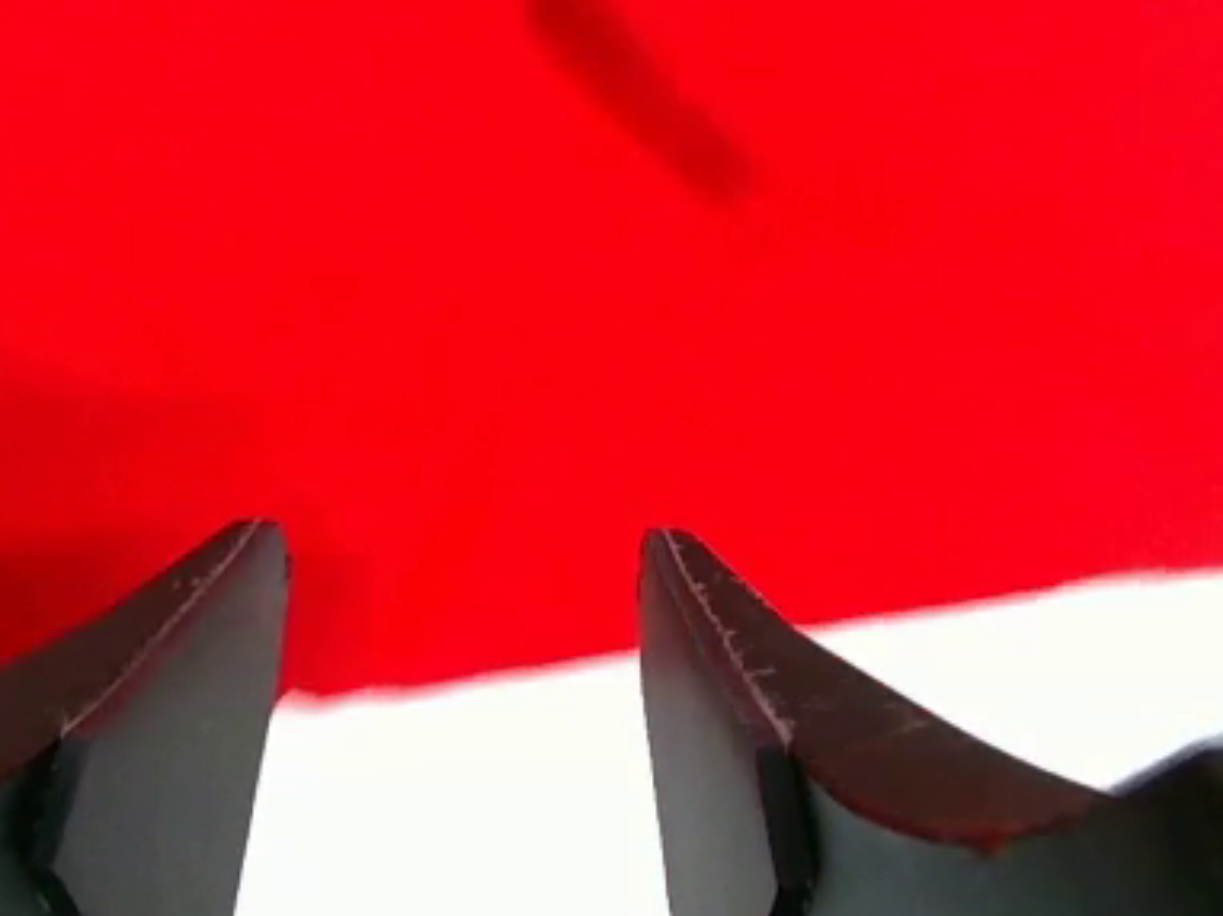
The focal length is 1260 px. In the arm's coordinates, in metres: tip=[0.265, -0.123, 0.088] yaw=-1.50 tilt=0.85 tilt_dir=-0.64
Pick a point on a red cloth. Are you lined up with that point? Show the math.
Red cloth: pixel (478, 104)
Where the gripper would land, going straight down: (191, 408)
Gap right in the image ≈ 0.059 m
Gap up in the image ≈ 0.048 m
Image right, in the arm's axes = (cos(yaw), sin(yaw)) = (cos(-1.50), sin(-1.50)) = (0.071, -0.997)
Image up, in the arm's axes = (-sin(yaw), cos(yaw)) = (0.997, 0.071)
Move = gap right × image right + gap up × image up = 0.059 × (0.071, -0.997) + 0.048 × (0.997, 0.071) = (0.052, -0.055) m
Goal = tip + move = (0.265, -0.123) + (0.052, -0.055) = (0.317, -0.178) m
Length of the move = √(0.052² + (-0.055)²) = 0.076 m
Lined up (within 0.02 m)? 0.076 ≥ 0.02, so no
